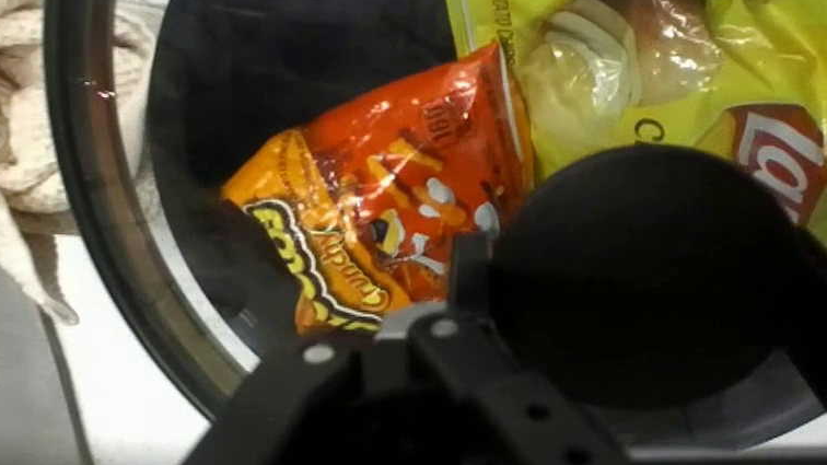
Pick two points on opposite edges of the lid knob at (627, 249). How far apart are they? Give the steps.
Real span: about 5.2 cm
Edges: (567, 168), (728, 386)
Span in pixels = sqrt((728 - 567)^2 + (386 - 168)^2) = 271 px
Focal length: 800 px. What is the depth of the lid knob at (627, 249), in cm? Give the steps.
Distance from the camera = focal length * real span / span in pixels = 800 * 5.2 / 271 = 15.4 cm
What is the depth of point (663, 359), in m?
0.15
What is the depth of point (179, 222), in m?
0.28
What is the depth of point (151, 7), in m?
0.29
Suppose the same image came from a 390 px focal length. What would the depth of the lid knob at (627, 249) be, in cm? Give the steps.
Distance from the camera = focal length * real span / span in pixels = 390 * 5.2 / 271 = 7.5 cm
